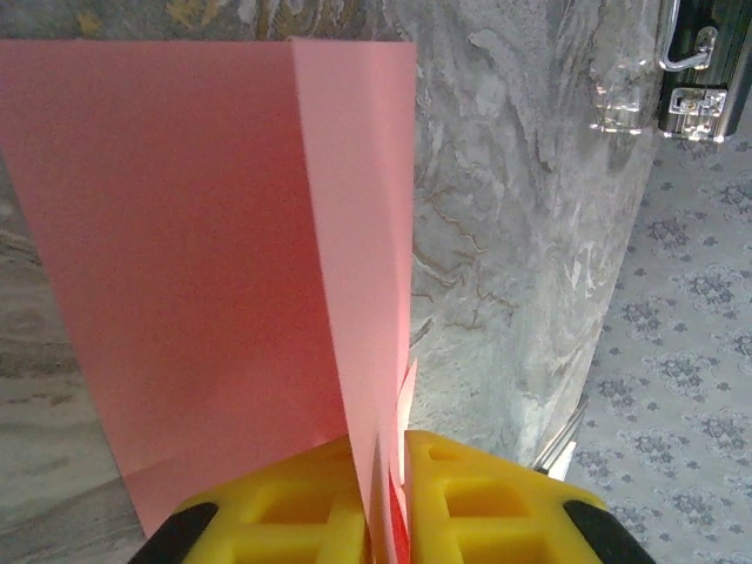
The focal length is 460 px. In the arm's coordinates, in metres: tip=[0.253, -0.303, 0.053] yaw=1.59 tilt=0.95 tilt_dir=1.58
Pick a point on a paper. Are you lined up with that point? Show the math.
Paper: at (215, 190)
Going straight down, the gripper lands at: (275, 393)
Gap right in the picture ≈ -0.006 m
Gap up in the picture ≈ 0.050 m
Picture right, in the arm's axes = (cos(yaw), sin(yaw)) = (cos(1.59), sin(1.59)) = (-0.019, 1.000)
Picture up, in the arm's axes = (-sin(yaw), cos(yaw)) = (-1.000, -0.019)
Move = gap right × picture right + gap up × picture up = -0.006 × (-0.019, 1.000) + 0.050 × (-1.000, -0.019) = (-0.050, -0.007) m
Target = tip + move = (0.253, -0.303) + (-0.050, -0.007) = (0.203, -0.310) m
Length of the move = √((-0.050)² + (-0.007)²) = 0.050 m
Lined up (within 0.02 m)? 0.050 ≥ 0.02, so no
